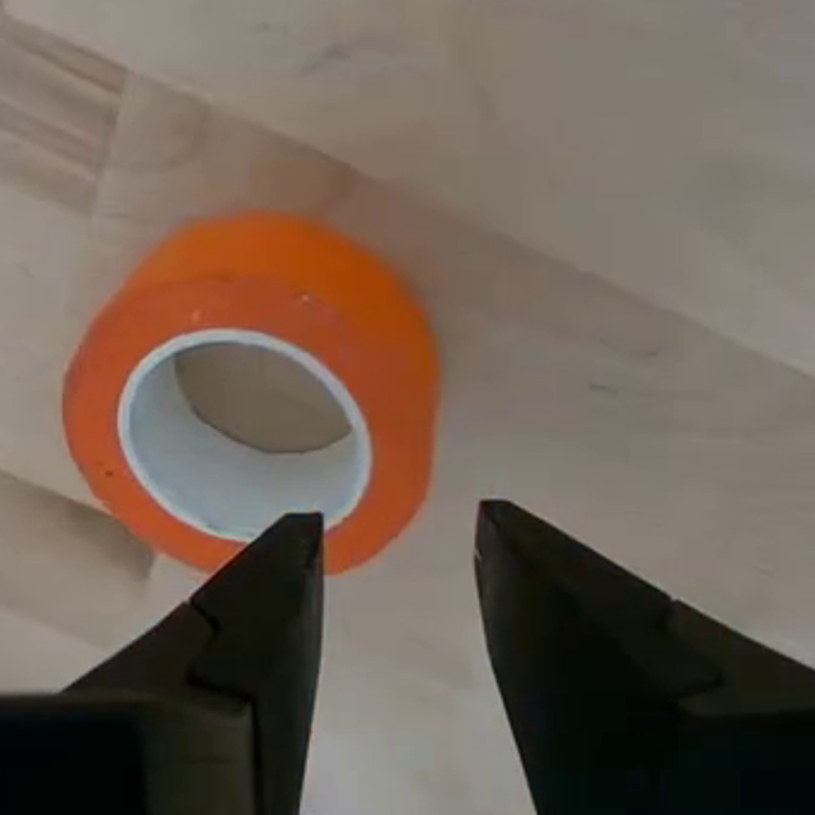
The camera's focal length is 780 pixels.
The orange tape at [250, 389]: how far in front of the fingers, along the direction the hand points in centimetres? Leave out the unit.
4.8
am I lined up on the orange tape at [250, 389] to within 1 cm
nope
